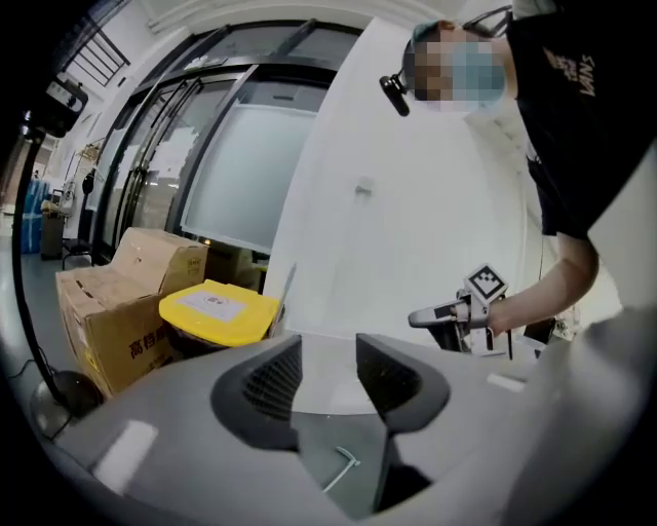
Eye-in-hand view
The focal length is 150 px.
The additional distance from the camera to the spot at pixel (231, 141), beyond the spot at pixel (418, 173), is 155 millimetres.
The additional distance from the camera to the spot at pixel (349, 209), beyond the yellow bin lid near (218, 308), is 349 millimetres.
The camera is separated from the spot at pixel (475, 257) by 931 millimetres.
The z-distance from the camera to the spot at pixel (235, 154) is 993 millimetres.
